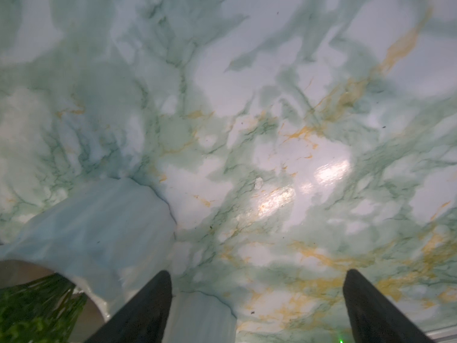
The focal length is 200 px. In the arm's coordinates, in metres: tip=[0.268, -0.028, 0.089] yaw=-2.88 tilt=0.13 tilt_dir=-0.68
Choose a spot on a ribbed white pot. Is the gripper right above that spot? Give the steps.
Ribbed white pot: at (202, 321)
Spot straight below the gripper: (260, 194)
Gap right in the image ≈ -0.054 m
Gap up in the image ≈ -0.122 m
Image right, in the arm's axes = (cos(yaw), sin(yaw)) = (cos(-2.88), sin(-2.88)) = (-0.966, -0.259)
Image up, in the arm's axes = (-sin(yaw), cos(yaw)) = (0.259, -0.966)
Move = gap right × image right + gap up × image up = -0.054 × (-0.966, -0.259) + (-0.122) × (0.259, -0.966) = (0.021, 0.132) m
Target = tip + move = (0.268, -0.028) + (0.021, 0.132) = (0.289, 0.104) m
Length of the move = √(0.021² + 0.132²) = 0.134 m
Lined up (within 0.02 m)? 0.134 ≥ 0.02, so no
